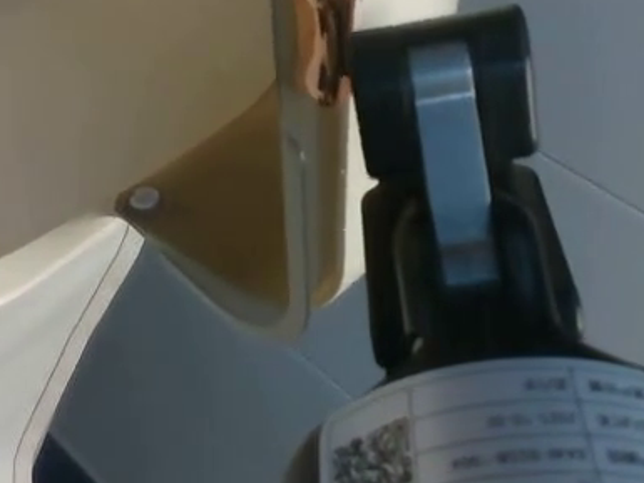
Report the depth value at the point at [261, 263]. (Unit: millimeters) A rough figure will do.
Estimated at 396 mm.
is the copper handle at [327, 29] closer than 120 mm to the camera
(Y/N)
N
Tell me: the point at [281, 244] or the point at [56, 345], which is nearer the camera?
Should be the point at [281, 244].
From where this photo was taken, how far away is the point at [353, 132] in millimeters? A rough figure will do.
About 287 mm from the camera.
What's the camera's distance to the point at [291, 209] in millimeters? A rough figure will do.
298 mm, roughly.
Need depth of the point at [77, 199] from the camera. (Unit: millimeters) A rough figure will do.
430 mm from the camera.
Please report the distance between the lens and the point at [71, 271]. (Unit: millimeters) A rough figure will do.
It's roughly 651 mm from the lens.
